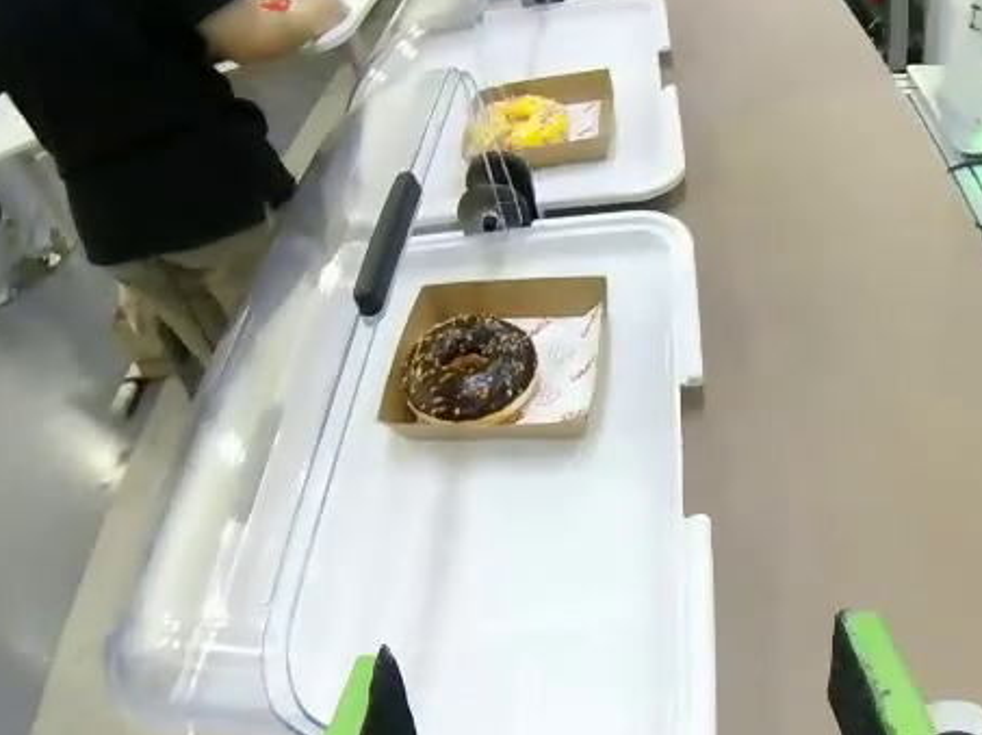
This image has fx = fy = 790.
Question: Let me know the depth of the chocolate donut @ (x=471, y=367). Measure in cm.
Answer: 52.4 centimetres.

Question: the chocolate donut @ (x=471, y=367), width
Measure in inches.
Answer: 3.5 inches.

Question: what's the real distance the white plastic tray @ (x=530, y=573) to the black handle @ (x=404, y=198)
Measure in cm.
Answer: 21.8 centimetres.

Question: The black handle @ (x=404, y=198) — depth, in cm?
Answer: 36.3 centimetres.

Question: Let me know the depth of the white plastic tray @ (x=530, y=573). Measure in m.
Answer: 0.444 metres.

